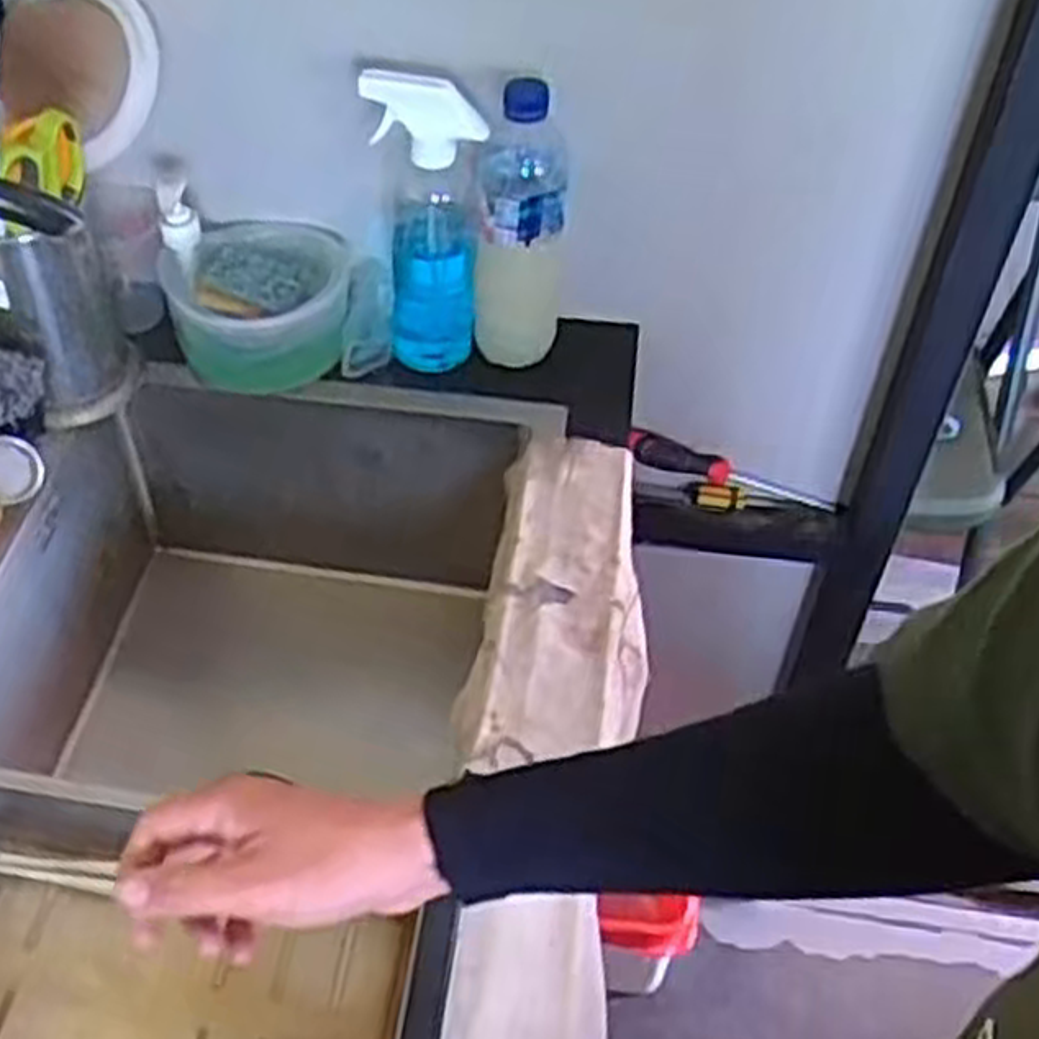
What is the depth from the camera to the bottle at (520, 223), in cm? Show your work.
Opposite edges: (526, 75), (519, 369)
Real size parallel to the image plane ~ 22.2 cm
Size in the image = sqrt((526 - 519)**2 + (369 - 75)**2) = 294 px
Focal length ~ 1190 px
Depth = focal length * real size / size in the image = 1190 * 22.2 / 294 = 89.9 cm
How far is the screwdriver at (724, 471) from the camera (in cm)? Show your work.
Opposite edges: (627, 436), (835, 512)
Real size parallel to the image plane ~ 20.6 cm
Size in the image = sqrt((835 - 627)**2 + (512 - 436)**2) = 221 px
Depth = focal length * real size / size in the image = 1190 * 20.6 / 221 = 110.9 cm
